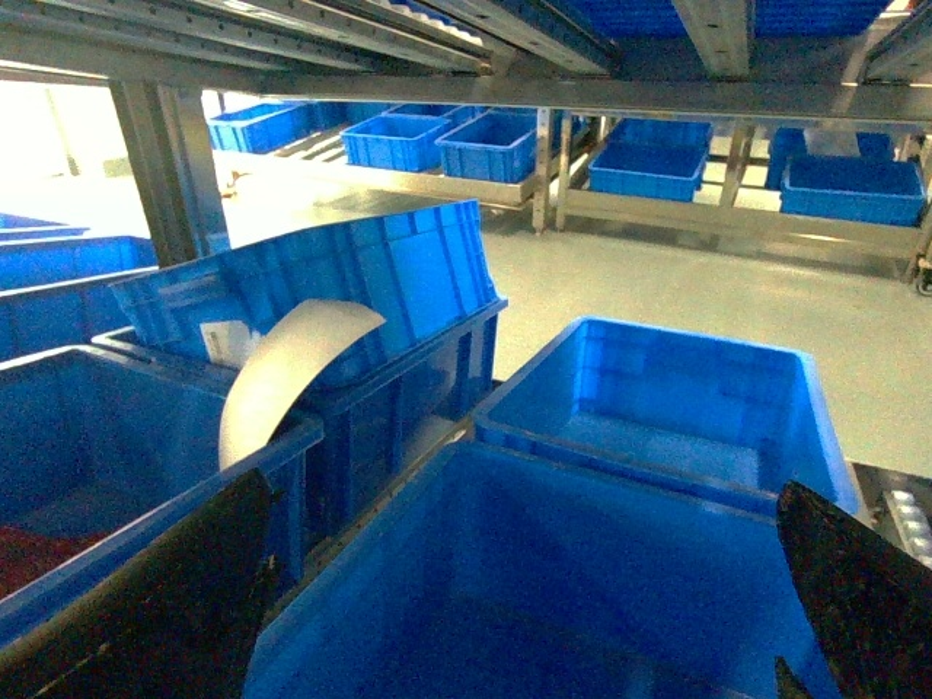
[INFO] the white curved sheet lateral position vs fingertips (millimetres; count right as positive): -160
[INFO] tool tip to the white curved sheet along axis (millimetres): 346
